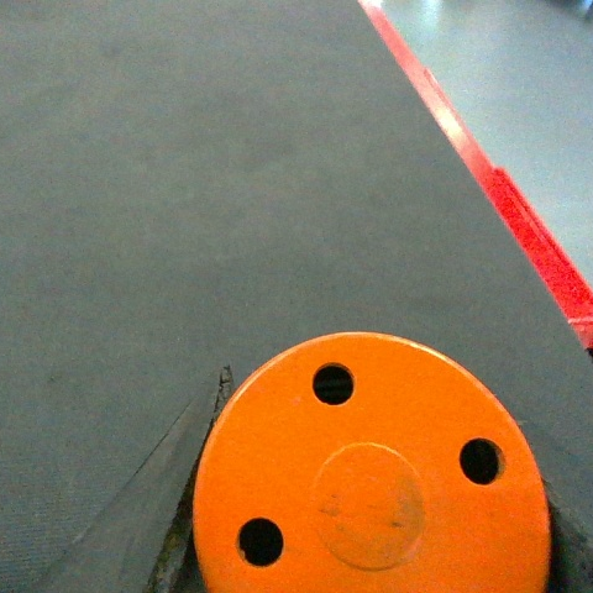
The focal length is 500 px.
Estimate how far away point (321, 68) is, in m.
0.656
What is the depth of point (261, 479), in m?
0.067
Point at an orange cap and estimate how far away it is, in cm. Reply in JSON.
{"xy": [365, 468], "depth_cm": 6.7}
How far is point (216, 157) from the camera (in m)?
0.506
